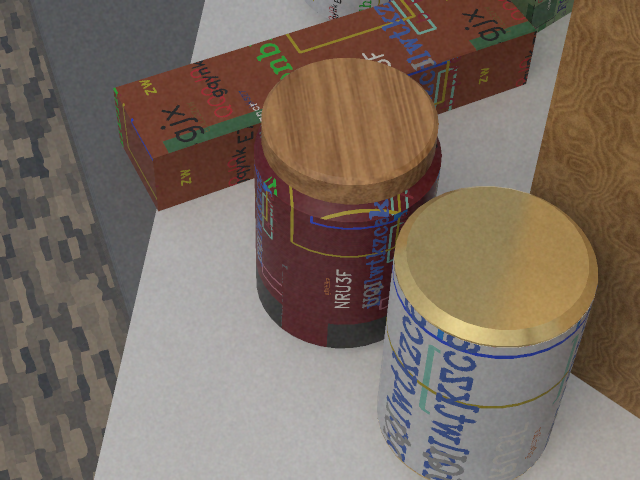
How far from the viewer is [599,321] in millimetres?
534

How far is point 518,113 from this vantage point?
2.197 ft

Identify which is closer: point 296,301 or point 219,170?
point 296,301

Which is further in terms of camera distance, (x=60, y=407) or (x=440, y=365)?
(x=60, y=407)

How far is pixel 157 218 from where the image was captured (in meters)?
0.618

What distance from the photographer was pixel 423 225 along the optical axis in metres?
0.476

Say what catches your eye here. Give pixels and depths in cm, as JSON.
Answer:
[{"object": "can", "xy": [481, 332], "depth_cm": 44.8}]

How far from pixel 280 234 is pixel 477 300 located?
0.101m

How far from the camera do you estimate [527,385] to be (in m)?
0.471

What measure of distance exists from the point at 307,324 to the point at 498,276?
0.120 meters

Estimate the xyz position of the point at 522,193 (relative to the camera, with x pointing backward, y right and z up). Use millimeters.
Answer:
(-488, 76, 17)

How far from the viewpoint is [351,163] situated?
0.493 m

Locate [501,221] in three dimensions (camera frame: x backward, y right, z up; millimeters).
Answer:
(-478, 67, 7)

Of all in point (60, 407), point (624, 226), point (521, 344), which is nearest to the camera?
point (521, 344)

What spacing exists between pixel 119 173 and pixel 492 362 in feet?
0.831

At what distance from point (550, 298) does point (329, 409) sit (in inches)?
5.29

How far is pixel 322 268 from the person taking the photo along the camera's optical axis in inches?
20.66

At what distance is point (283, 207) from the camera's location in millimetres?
509
